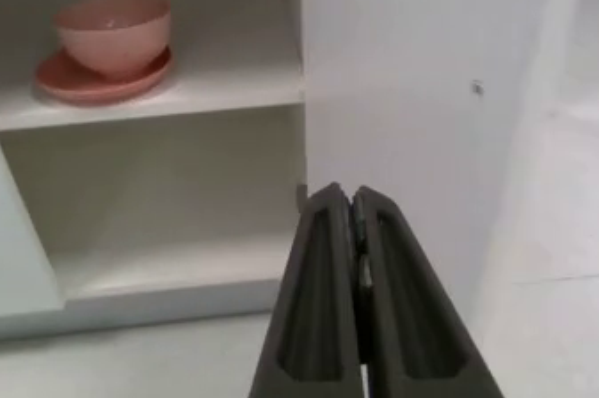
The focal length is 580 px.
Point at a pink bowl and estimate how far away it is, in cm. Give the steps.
Location: (93, 32)
Edge pixels: (59, 36), (167, 36)
Apparent span = 167 - 59 = 108 px
Real span ≈ 12.7 cm
Depth = focal length × real span / apparent span = 580 × 12.7 / 108 = 68.2 cm
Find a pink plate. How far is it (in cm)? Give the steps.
Location: (70, 80)
Edge pixels: (36, 78), (164, 76)
Apparent span = √((164 - 36)² + (78 - 76)²) = 128 px
Real span ≈ 16.1 cm
Depth = focal length × real span / apparent span = 580 × 16.1 / 128 = 73.0 cm
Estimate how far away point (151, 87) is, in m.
0.721
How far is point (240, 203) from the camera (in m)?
0.978
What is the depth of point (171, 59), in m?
0.748
